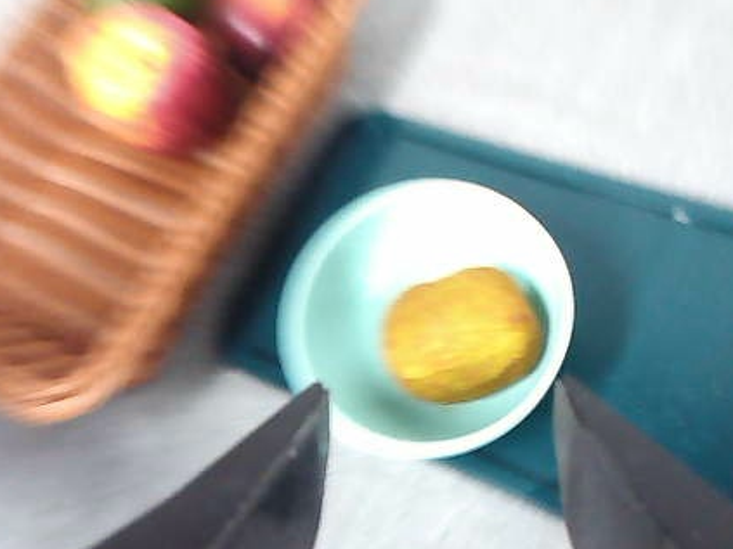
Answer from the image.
Q1. teleop here, will the orange-brown fruit fit between the pads at 9.8 cm open? Answer in JSON.
A1. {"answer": true}

Q2. Tell me the distance between the camera and the dark flat rectangular tray. I need it in cm. Answer in JSON.
A2. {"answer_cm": 35.8}

Q3. How long would a straight line from the dark flat rectangular tray at (685, 328) to the teal bowl at (335, 309) be, in cm? Answer in JSON.
A3. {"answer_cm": 16.0}

